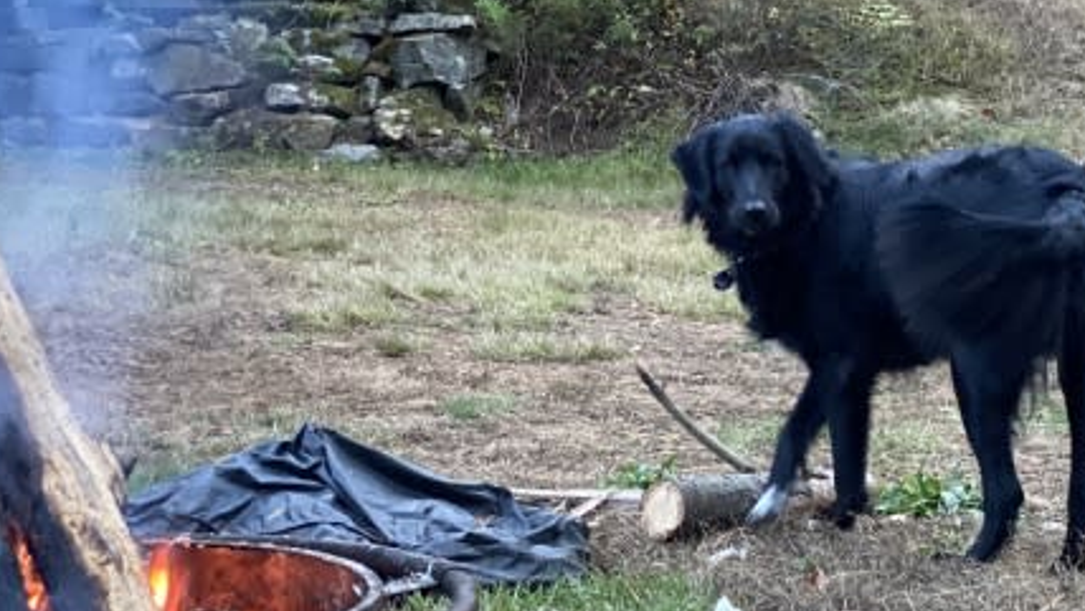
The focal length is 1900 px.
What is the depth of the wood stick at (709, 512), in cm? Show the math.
Edge pixels: (640, 510), (760, 498)
True span ≈ 32.6 cm
Apparent span = √((760 − 640)² + (510 − 498)²) = 121 px
Distance from the camera = focal length × true span / apparent span = 1900 × 32.6 / 121 = 511.9 cm
